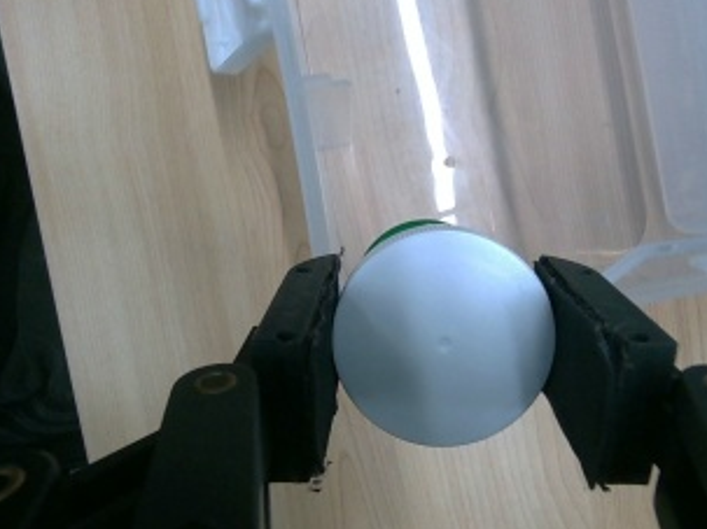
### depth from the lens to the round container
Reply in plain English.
Roughly 3.4 in.

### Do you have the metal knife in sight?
no

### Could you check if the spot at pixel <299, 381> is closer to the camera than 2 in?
no

